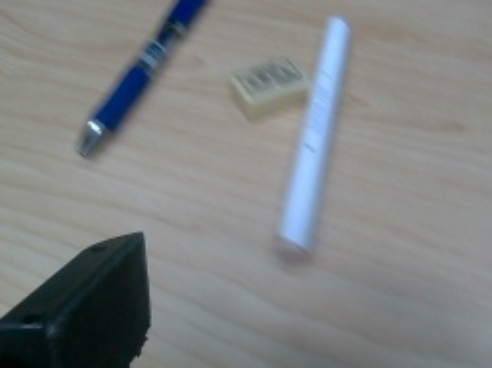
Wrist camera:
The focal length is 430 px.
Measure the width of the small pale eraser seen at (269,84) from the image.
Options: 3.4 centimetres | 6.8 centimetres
3.4 centimetres
